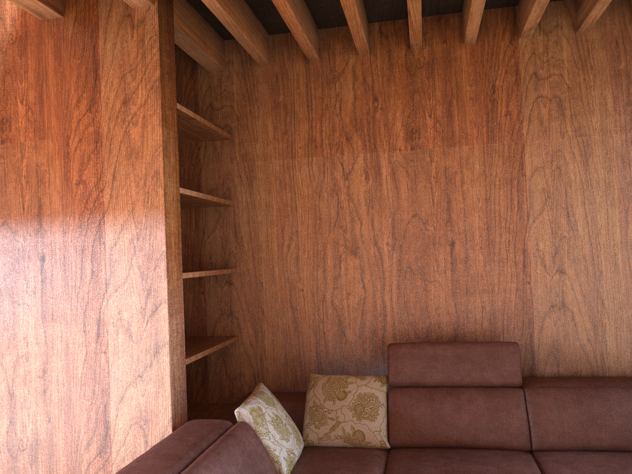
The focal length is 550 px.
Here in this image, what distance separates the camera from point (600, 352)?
8.98 ft

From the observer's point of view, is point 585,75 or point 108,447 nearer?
point 108,447

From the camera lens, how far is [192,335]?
3128 millimetres

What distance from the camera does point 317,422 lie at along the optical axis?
2590 mm

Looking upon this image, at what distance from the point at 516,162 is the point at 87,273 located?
2128 millimetres

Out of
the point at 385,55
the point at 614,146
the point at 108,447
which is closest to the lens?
the point at 108,447

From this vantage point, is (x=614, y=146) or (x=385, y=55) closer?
(x=614, y=146)

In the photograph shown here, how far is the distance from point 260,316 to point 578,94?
6.70 feet

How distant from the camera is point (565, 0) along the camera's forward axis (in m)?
2.80

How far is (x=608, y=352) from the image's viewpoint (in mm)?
2730

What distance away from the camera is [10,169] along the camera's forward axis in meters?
2.41

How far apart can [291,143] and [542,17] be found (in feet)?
4.80

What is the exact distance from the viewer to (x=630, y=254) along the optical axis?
2721 mm

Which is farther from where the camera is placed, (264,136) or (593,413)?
(264,136)

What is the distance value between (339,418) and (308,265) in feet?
2.77

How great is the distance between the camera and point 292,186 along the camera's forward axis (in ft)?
9.98

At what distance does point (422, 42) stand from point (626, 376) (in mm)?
1981

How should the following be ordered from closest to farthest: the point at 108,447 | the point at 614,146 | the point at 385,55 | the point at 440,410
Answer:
1. the point at 108,447
2. the point at 440,410
3. the point at 614,146
4. the point at 385,55

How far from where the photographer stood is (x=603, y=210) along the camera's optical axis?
2.75 meters

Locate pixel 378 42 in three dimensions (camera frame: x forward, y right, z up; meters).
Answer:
(2.97, 0.29, 1.07)

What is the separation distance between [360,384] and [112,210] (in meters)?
1.40

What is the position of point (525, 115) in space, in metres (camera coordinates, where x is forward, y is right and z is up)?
(2.83, 1.04, 0.65)

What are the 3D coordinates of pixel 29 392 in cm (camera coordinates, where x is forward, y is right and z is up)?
(237, -128, -66)
